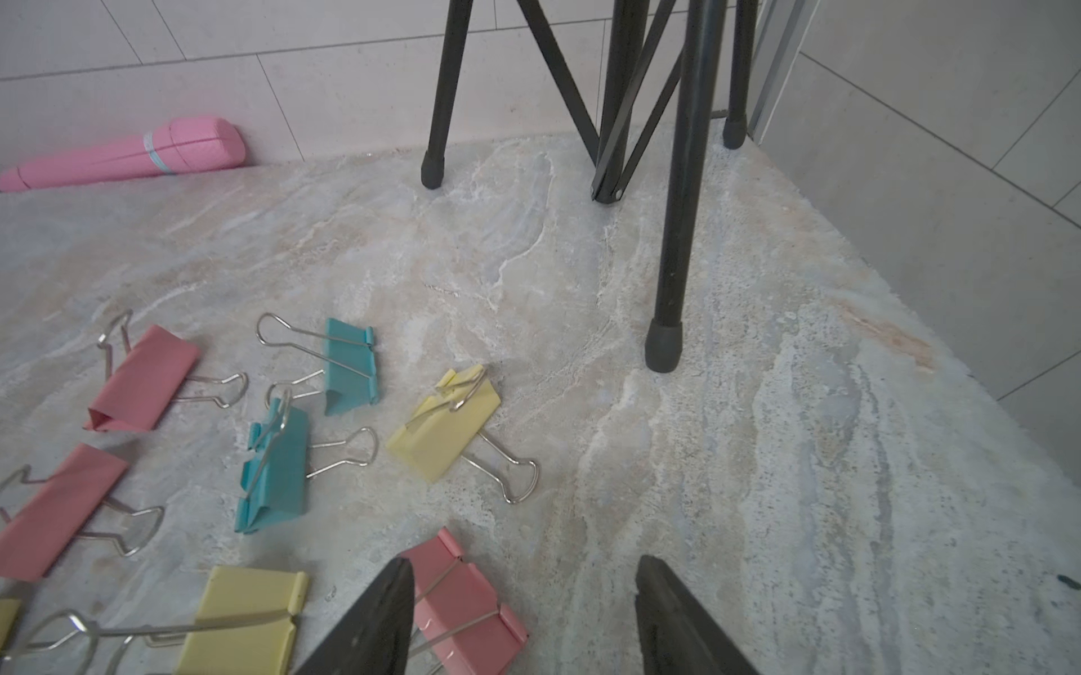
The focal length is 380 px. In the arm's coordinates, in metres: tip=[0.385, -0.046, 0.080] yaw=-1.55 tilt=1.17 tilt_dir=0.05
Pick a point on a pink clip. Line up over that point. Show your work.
Pink clip: at (468, 603)
Spot straight below the gripper: (537, 620)
Offset right in the image: about -0.024 m
Offset up in the image: about 0.003 m
Image right, in the arm's axes = (cos(yaw), sin(yaw)) = (cos(-1.55), sin(-1.55)) = (0.021, -1.000)
Image up, in the arm's axes = (-sin(yaw), cos(yaw)) = (1.000, 0.021)
Move = offset right * image right + offset up * image up = -0.024 * (0.021, -1.000) + 0.003 * (1.000, 0.021) = (0.002, 0.024) m
Target = tip + move = (0.385, -0.046) + (0.002, 0.024) = (0.387, -0.022) m
Distance to move = sqrt(0.002^2 + 0.024^2) = 0.024 m
Lined up before the move (within 0.02 m)? 0.024 >= 0.02, so no
